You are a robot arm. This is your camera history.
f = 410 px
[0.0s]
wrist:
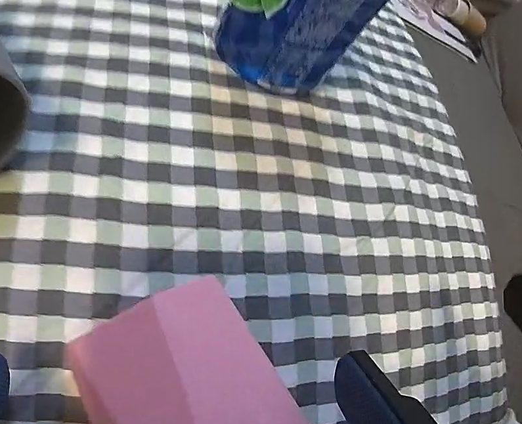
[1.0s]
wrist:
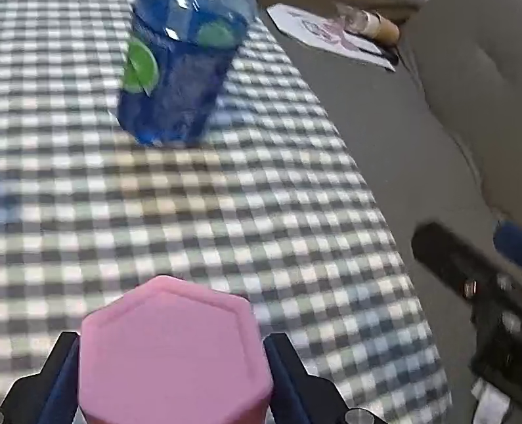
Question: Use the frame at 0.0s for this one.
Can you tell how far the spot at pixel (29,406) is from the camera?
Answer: It's about 10.8 centimetres away.

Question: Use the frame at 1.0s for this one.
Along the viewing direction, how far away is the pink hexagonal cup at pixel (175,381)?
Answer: It's about 9.7 centimetres away.

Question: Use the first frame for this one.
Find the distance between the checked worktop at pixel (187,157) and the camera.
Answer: 17.3 centimetres or so.

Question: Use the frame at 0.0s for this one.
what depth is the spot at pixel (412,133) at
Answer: I'd say 25.6 centimetres.

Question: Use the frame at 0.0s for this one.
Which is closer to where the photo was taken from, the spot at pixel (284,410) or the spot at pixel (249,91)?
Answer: The spot at pixel (284,410), it seems.

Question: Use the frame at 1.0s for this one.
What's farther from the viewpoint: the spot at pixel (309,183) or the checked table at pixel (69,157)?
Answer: I think the spot at pixel (309,183).

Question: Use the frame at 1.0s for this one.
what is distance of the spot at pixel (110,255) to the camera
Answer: Maybe 20.7 centimetres.

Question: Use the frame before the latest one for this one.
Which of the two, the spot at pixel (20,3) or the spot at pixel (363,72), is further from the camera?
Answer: the spot at pixel (363,72)

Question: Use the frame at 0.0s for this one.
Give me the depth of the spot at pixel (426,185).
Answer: Roughly 24.1 centimetres.

